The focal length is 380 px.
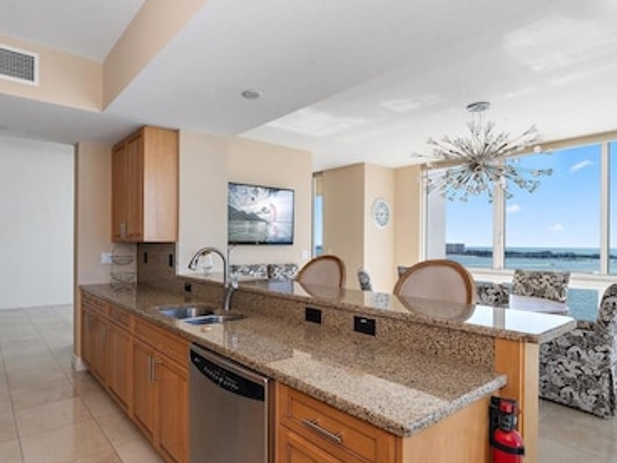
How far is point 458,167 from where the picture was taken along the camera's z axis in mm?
4906

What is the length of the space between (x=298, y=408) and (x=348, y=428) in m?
0.21

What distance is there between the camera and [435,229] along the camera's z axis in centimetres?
739

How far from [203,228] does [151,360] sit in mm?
1621

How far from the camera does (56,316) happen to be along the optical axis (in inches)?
226

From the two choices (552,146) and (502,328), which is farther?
(552,146)

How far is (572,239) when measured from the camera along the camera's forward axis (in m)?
6.01

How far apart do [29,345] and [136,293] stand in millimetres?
2363

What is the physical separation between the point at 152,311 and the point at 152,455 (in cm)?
89

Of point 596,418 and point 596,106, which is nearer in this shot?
point 596,418

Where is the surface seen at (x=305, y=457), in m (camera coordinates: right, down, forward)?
(-0.03, 0.74, 1.23)

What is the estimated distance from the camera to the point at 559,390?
3.59 meters

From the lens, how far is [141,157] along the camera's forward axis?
126 inches

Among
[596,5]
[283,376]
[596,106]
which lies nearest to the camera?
[283,376]

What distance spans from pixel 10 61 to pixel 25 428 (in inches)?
102

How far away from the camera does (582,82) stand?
4003 millimetres

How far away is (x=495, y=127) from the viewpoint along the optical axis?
5.29 metres

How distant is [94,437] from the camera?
2.29 m

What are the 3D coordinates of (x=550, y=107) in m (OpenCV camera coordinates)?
(2.45, -1.29, 4.62)

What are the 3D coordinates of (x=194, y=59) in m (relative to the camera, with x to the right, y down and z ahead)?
(-0.67, -0.97, 2.10)

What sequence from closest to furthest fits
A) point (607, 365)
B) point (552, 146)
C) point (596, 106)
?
1. point (607, 365)
2. point (596, 106)
3. point (552, 146)

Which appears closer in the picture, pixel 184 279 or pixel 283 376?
pixel 283 376

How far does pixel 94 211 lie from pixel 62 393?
1.80 meters
